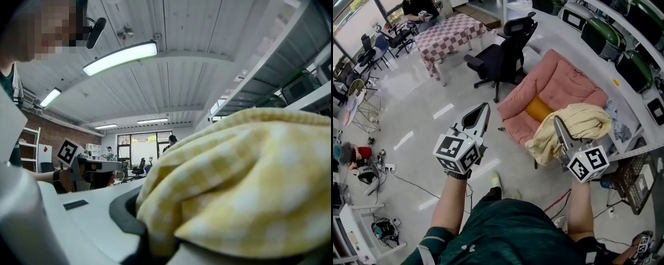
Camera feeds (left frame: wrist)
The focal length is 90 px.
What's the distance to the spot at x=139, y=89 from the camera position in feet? It's 6.9 feet away.
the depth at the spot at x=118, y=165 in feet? Close to 0.9 feet.
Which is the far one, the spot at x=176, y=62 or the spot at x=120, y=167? The spot at x=176, y=62 sits farther back.
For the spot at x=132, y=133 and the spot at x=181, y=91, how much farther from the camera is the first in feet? I'd say 8.8 feet.
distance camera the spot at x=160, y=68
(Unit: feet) The camera is 5.0 feet from the spot at x=160, y=68.
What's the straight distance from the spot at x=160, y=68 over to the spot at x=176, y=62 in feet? About 1.1 feet, straight-line.
